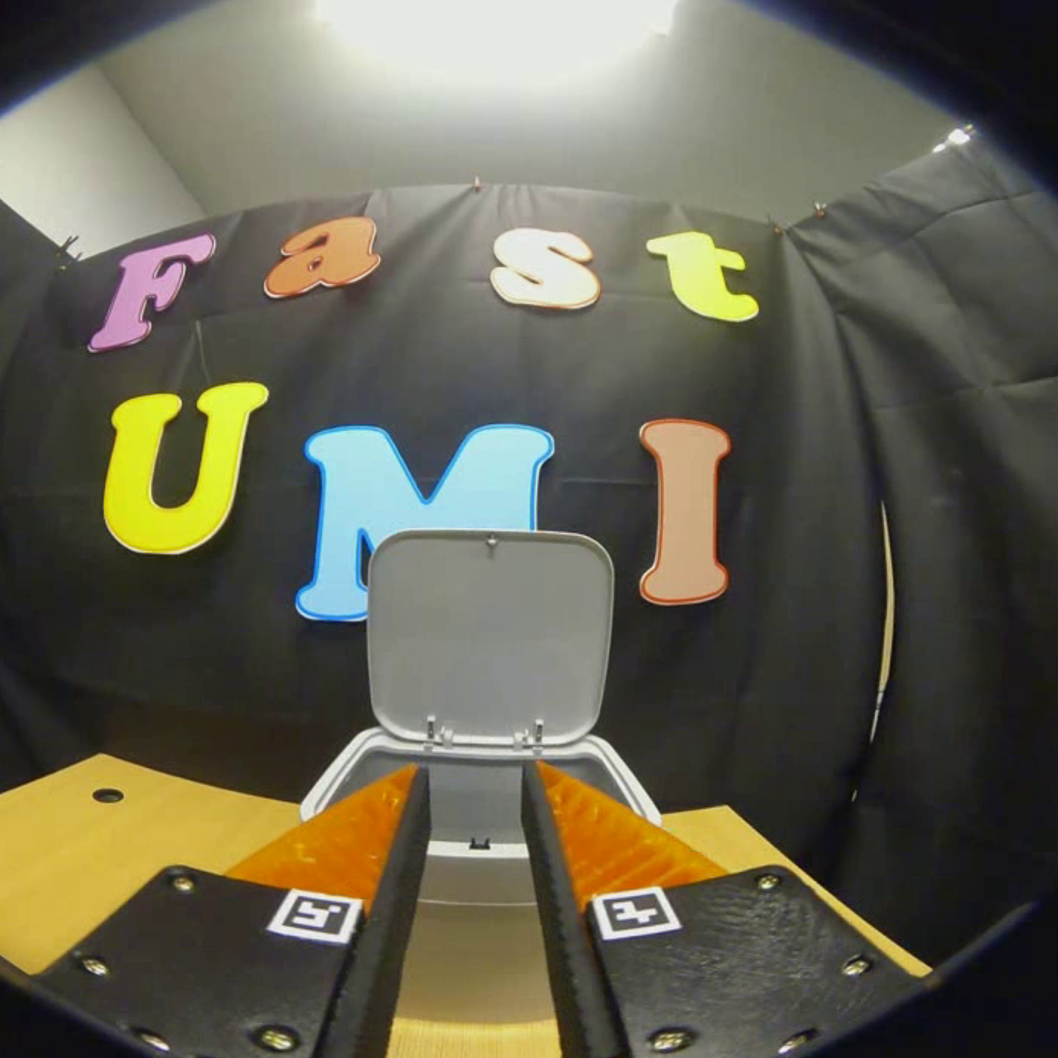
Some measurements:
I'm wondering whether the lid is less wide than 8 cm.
No.
